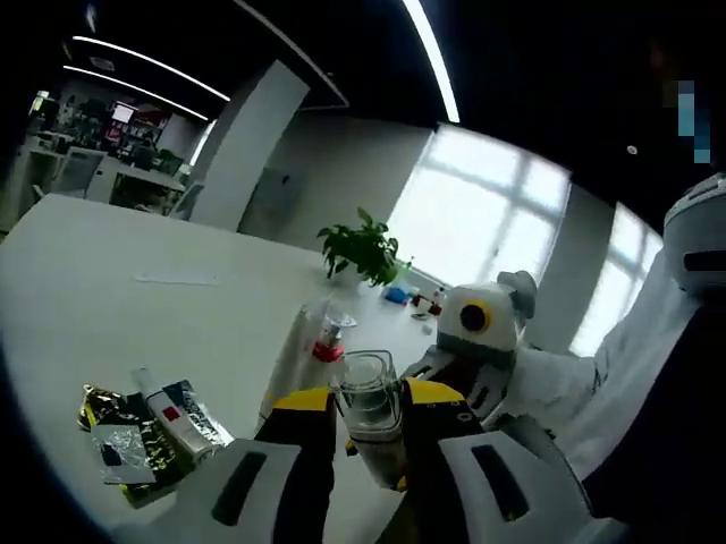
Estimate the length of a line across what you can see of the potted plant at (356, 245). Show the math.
Real span ≈ 36.8 cm
Edge pixels: (323, 244), (398, 247)
Span in pixels = sqrt((398 - 323)^2 + (247 - 244)^2) = 75 px
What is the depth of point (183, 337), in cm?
29.0
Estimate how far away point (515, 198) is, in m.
2.141
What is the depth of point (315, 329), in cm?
22.0
